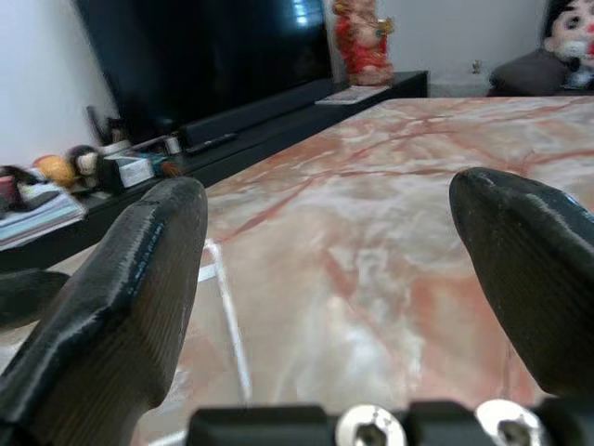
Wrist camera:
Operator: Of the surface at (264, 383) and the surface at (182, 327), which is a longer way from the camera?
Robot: surface at (264, 383)
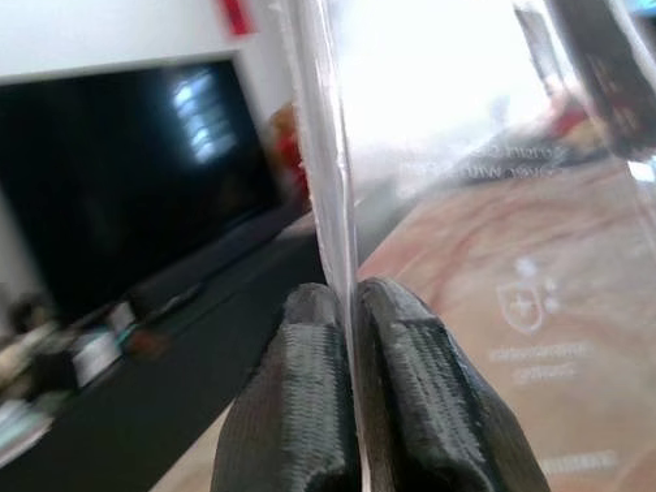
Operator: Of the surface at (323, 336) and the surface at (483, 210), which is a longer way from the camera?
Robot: surface at (483, 210)
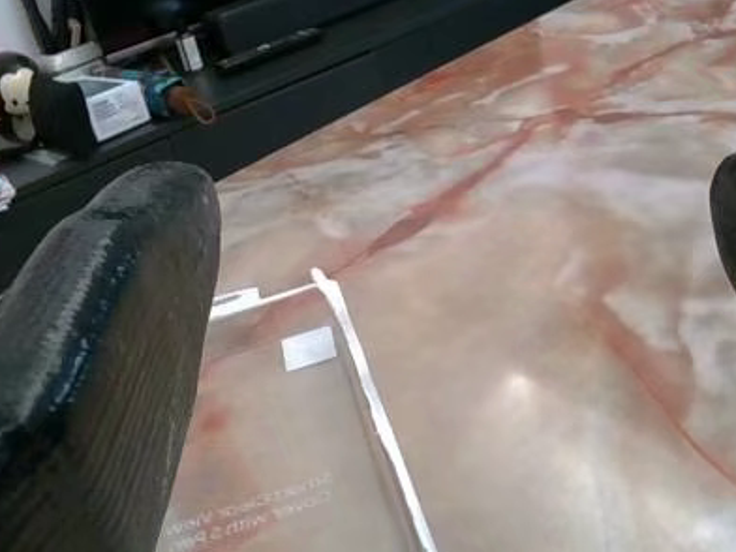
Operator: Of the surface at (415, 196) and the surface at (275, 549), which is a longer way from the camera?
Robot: surface at (415, 196)
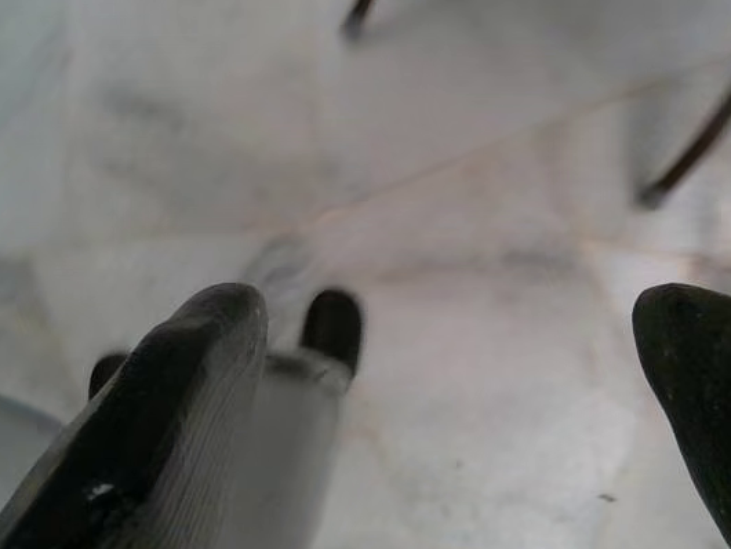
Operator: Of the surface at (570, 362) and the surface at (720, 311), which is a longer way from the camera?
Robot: surface at (570, 362)
